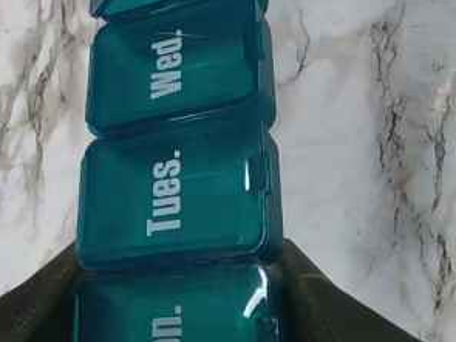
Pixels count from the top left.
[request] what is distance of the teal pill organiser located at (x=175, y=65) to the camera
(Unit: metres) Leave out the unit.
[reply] 0.124
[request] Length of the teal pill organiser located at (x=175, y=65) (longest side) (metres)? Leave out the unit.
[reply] 0.040
